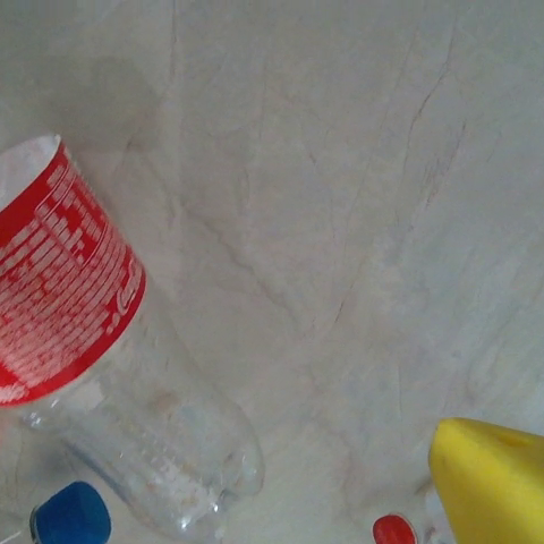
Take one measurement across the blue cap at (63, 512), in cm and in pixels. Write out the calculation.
True size ≈ 3.3 cm
Endpoints: (32, 512), (108, 512)
Size in pixels = 108 - 32 = 76 px
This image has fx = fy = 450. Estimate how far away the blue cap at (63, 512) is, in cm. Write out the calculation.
Depth = focal length * true size / size in pixels = 450 * 3.3 / 76 = 19.5 cm
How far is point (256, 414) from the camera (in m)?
0.254
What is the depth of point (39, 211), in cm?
9.8
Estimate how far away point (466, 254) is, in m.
0.249
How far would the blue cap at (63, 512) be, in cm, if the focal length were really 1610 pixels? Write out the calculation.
Depth = focal length * true size / size in pixels = 1610 * 3.3 / 76 = 69.9 cm
